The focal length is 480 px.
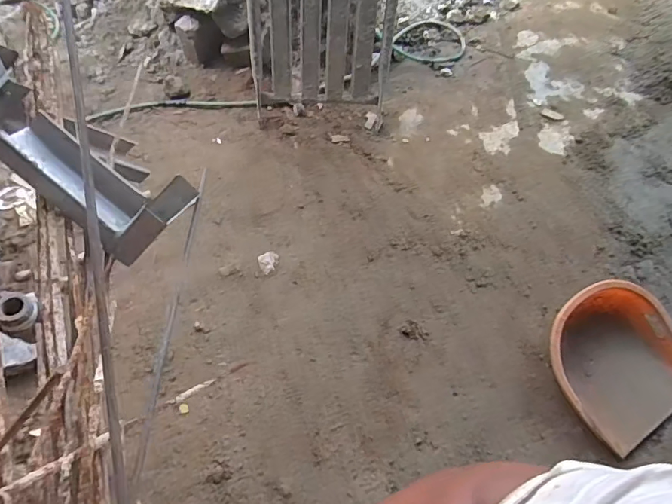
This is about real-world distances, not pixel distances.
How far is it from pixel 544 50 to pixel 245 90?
145.0cm

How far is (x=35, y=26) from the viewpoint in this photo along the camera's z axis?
6.960ft

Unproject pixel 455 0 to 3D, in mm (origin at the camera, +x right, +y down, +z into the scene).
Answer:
(621, -1306, 2347)

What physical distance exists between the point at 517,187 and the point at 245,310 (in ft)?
3.730

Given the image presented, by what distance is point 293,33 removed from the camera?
5.729 ft

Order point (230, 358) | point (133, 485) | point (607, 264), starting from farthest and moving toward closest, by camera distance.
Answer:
point (607, 264) > point (230, 358) > point (133, 485)

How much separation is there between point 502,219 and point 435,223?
253 mm

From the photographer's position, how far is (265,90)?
1876 millimetres

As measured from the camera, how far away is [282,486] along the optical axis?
1324mm

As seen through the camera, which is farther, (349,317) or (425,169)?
(425,169)

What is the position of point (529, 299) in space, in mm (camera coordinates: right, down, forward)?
(654, 156, 1635)

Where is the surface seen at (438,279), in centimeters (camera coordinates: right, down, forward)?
(35.5, 9.2, 166.4)

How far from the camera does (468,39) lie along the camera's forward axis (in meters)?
2.279

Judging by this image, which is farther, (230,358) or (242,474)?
(230,358)

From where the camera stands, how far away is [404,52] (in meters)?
2.199

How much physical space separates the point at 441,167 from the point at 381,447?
107.4cm

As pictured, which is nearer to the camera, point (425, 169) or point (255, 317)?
point (255, 317)

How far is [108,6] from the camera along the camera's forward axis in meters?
2.131

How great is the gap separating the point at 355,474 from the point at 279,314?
1.644 feet

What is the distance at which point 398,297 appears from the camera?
5.297ft

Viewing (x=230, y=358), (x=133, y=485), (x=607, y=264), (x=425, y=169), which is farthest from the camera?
(x=425, y=169)

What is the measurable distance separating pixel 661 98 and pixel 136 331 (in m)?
2.304

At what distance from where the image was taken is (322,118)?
2.011m
